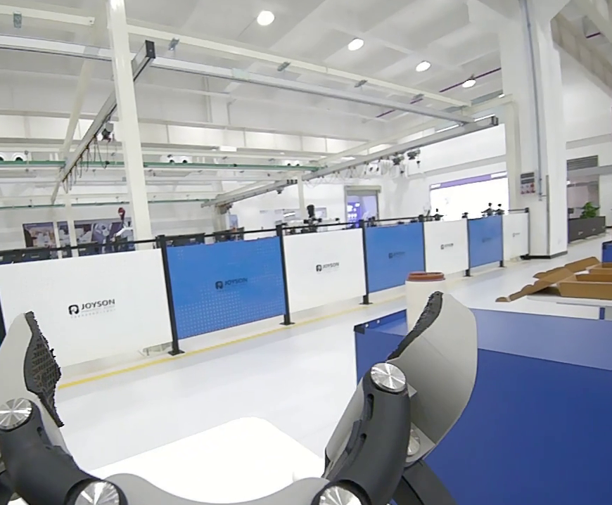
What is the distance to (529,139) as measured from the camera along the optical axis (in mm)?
9369

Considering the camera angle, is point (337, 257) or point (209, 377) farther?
point (337, 257)

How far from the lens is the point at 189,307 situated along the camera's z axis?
9.956 feet

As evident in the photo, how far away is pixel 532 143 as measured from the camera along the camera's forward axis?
9.33m

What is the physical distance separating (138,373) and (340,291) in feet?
7.91

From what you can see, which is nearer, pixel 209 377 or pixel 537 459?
pixel 537 459

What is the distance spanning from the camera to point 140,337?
2773mm

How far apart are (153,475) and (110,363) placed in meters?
2.84

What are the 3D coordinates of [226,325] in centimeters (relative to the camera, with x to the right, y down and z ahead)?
(-82.8, 73.1, 324.0)

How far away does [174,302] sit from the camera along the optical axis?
116.34 inches

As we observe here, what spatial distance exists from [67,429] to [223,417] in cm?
96.1

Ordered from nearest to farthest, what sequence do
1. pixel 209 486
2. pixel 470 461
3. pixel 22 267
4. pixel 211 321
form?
1. pixel 209 486
2. pixel 470 461
3. pixel 22 267
4. pixel 211 321

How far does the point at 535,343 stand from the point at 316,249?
10.551 ft

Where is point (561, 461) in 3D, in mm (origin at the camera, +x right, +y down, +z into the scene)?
(431, 350, 609)

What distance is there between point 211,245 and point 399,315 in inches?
98.29

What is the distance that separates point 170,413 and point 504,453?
1866 millimetres

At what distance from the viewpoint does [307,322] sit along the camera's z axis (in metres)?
3.94

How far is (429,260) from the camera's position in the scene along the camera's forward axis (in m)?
5.54

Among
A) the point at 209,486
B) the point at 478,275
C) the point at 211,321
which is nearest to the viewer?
the point at 209,486

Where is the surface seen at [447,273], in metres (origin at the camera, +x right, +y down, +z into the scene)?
(2.185, 0.362, 5.956)

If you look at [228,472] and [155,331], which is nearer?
[228,472]

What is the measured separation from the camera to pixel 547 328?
82.7 centimetres

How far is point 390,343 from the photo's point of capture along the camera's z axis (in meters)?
0.82
